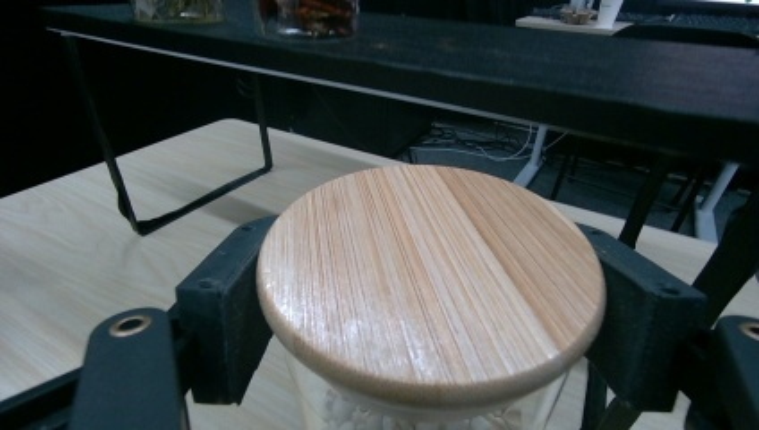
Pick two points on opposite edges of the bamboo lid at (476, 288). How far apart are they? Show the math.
Real span: about 5.4 cm
Opposite edges: (258, 288), (604, 288)
Span in the image = 604 - 258 = 346 px
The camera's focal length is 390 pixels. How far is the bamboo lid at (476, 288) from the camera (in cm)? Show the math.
Distance from the camera = focal length * real span / span in the image = 390 * 5.4 / 346 = 6.1 cm
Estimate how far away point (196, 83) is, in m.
1.46
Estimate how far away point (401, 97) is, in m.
0.19
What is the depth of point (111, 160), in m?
0.37
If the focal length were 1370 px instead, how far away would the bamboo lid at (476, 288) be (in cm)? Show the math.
Distance from the camera = focal length * real span / span in the image = 1370 * 5.4 / 346 = 21.4 cm
